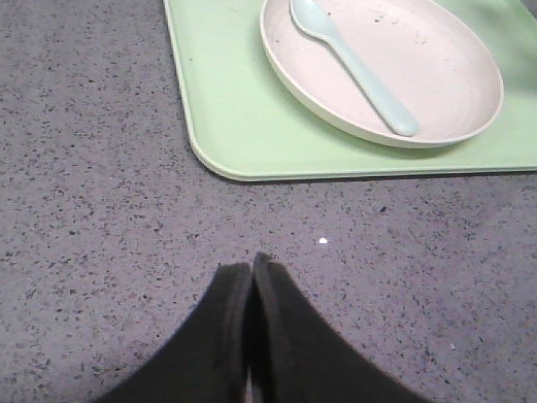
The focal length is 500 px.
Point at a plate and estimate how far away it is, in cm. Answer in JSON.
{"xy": [433, 63], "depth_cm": 43.8}
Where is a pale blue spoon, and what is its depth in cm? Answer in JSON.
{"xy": [309, 18], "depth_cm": 42.2}
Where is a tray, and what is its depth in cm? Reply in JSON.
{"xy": [250, 131], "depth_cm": 34.7}
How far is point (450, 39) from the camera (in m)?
0.439
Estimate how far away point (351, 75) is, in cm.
39.9
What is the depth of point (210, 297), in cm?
10.0
